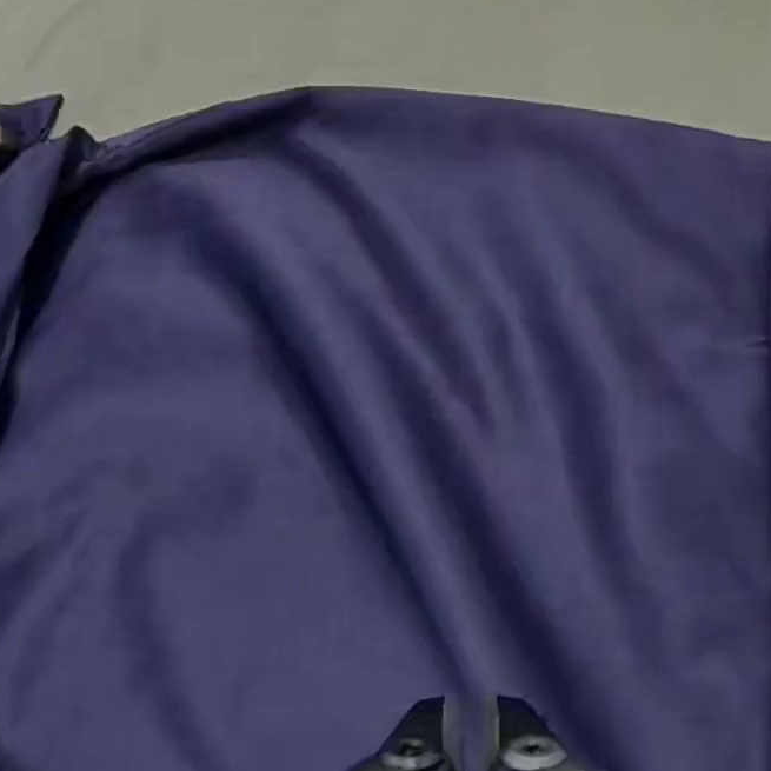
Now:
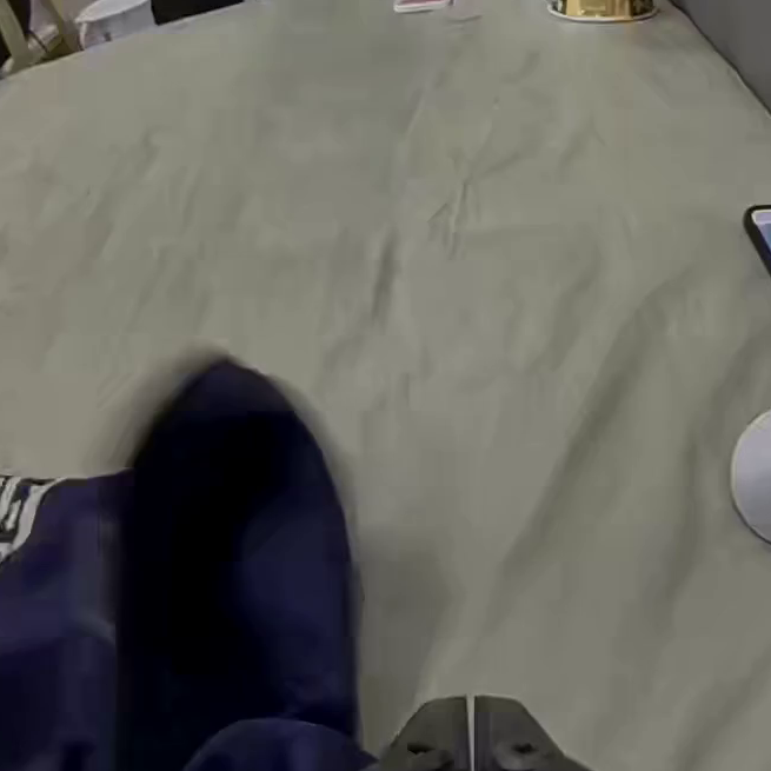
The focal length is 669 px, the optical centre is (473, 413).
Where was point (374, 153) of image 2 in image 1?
[723, 55]
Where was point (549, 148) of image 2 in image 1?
out of view
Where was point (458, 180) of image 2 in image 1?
out of view
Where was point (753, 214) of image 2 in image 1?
out of view
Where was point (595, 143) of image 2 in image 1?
out of view
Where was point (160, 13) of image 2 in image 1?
out of view
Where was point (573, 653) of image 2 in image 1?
out of view
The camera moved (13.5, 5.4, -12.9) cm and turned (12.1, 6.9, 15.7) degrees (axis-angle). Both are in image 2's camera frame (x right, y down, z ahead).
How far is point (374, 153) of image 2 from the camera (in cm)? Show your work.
Same point in image 1: (723, 55)
Lens distortion: too large to triangulate
Depth ≈ 53.2 cm
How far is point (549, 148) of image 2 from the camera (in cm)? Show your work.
Same point in image 1: out of view, so can't triangulate
Depth ≈ 51.0 cm
